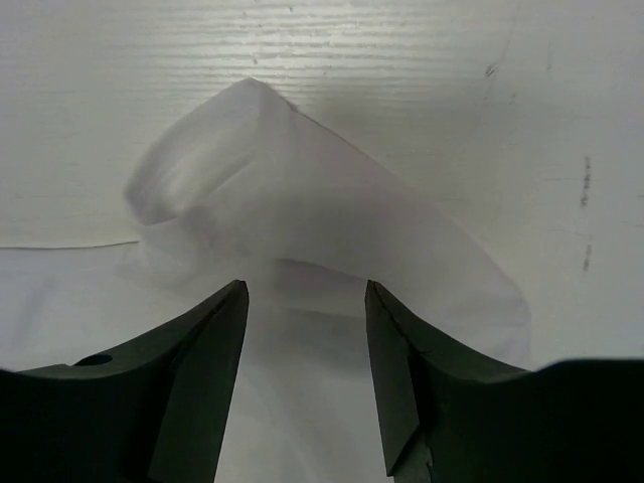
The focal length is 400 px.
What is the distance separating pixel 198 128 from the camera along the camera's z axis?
16.9cm

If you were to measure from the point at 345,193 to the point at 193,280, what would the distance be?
8.6cm

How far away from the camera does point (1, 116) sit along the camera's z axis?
16.8 cm

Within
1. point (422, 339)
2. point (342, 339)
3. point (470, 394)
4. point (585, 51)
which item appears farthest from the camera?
point (342, 339)

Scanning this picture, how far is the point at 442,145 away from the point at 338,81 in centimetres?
5.2

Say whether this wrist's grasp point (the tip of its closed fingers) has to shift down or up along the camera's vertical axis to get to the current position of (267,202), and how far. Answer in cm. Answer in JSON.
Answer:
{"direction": "up", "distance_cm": 3.7}

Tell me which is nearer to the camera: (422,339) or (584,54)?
(422,339)

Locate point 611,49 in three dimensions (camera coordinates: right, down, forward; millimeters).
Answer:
(115, -79, 155)

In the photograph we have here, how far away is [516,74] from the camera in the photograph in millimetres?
159

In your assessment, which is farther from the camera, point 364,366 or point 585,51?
point 364,366

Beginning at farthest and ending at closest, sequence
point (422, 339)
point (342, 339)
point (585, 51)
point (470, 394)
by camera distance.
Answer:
point (342, 339), point (585, 51), point (422, 339), point (470, 394)

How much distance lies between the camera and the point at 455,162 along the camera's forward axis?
0.172 m

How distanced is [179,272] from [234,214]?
4.2 centimetres

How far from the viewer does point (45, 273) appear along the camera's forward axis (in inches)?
7.67

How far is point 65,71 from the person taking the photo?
162 mm

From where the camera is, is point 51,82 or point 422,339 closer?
point 422,339

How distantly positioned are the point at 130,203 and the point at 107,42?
0.067 meters

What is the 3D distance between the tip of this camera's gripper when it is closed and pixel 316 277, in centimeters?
4.4

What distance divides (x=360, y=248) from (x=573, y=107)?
107mm

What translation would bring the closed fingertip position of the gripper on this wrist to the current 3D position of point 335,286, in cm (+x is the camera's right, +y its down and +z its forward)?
(1.3, 0.2, 4.5)

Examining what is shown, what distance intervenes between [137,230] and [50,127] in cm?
5.6

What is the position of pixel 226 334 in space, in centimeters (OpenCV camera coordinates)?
(-2.8, 2.6, 11.6)

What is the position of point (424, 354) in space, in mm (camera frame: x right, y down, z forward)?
(21, 22, 80)

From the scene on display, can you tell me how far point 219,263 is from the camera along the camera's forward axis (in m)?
0.191

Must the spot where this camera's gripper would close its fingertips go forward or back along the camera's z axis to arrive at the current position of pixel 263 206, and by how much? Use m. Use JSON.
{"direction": "forward", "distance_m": 0.031}

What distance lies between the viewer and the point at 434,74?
0.523ft

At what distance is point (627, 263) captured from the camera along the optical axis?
0.187m
